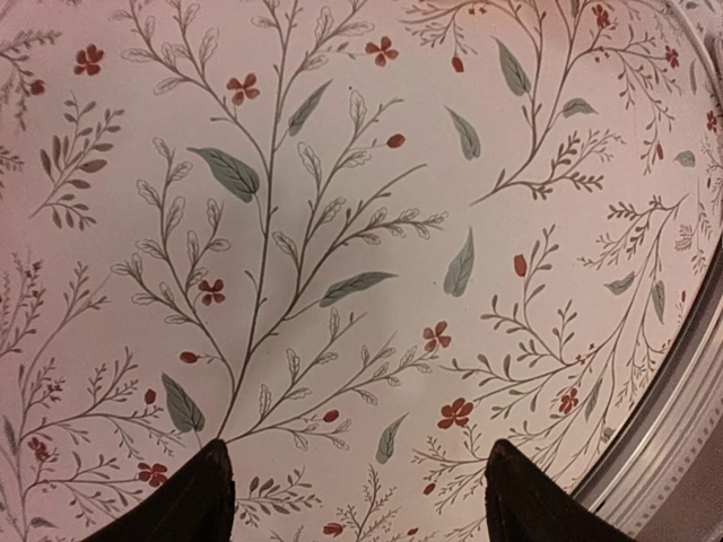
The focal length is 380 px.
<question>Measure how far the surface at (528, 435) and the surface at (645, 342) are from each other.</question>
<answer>104 mm</answer>
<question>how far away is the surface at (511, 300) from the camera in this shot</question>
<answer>180 mm</answer>
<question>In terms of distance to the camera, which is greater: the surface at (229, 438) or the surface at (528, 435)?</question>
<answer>the surface at (528, 435)</answer>
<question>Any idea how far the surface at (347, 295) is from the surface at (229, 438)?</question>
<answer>92 mm</answer>
